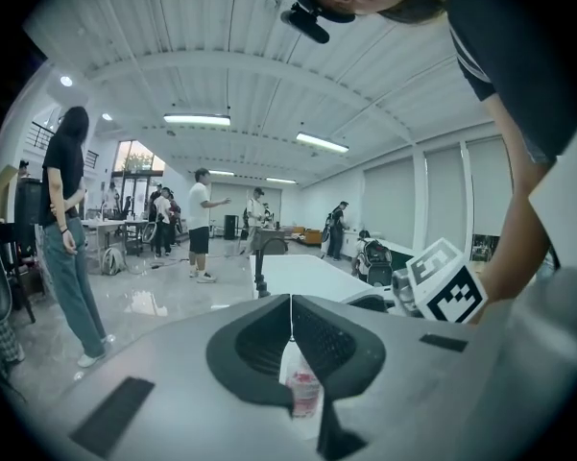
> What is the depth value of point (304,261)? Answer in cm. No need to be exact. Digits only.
159
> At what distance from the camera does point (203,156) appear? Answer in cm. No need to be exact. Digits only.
420
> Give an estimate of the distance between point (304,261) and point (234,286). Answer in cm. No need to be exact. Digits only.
119
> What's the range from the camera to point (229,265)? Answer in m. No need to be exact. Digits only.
2.94
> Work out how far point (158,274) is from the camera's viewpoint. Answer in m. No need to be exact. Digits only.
1.97
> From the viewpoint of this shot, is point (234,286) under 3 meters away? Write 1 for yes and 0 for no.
1
